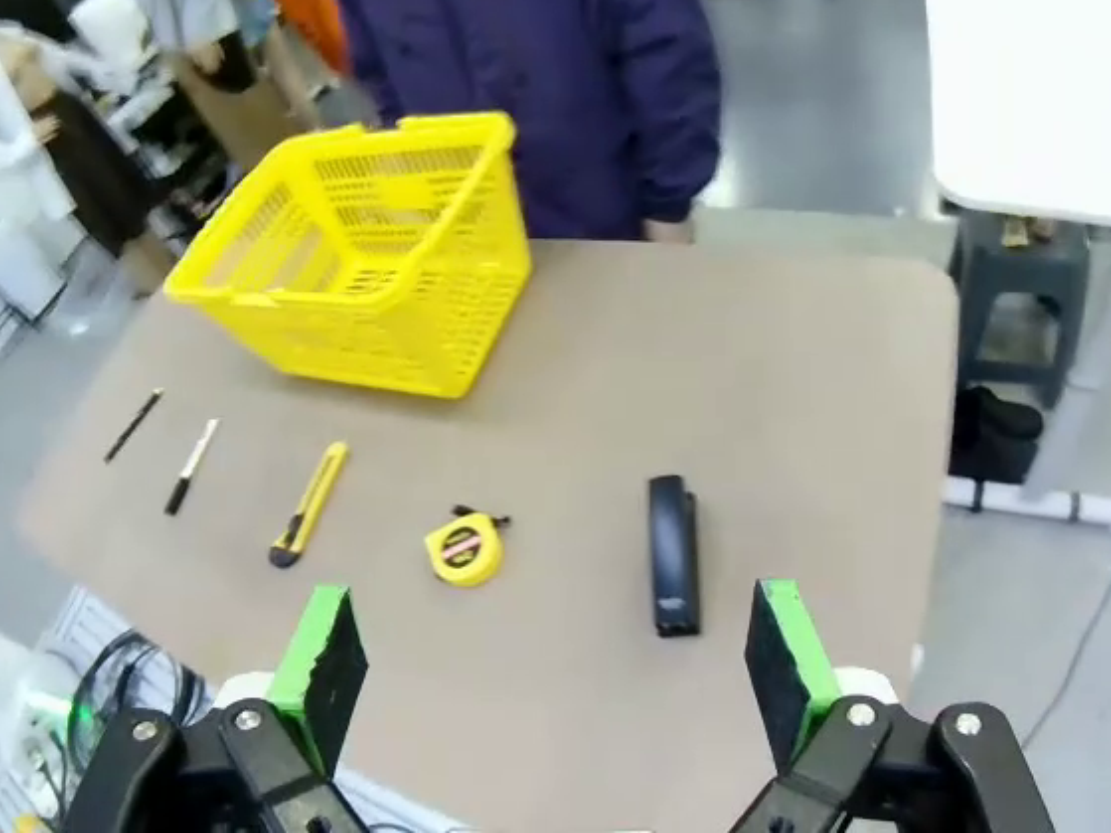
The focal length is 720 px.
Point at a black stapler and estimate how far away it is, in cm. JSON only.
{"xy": [674, 545], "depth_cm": 50.7}
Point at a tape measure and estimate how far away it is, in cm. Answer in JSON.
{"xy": [468, 549], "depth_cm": 59.9}
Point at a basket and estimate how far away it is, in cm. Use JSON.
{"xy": [366, 261], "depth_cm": 92.0}
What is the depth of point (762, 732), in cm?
44.4
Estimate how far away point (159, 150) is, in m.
2.821
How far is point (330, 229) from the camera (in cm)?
89.2
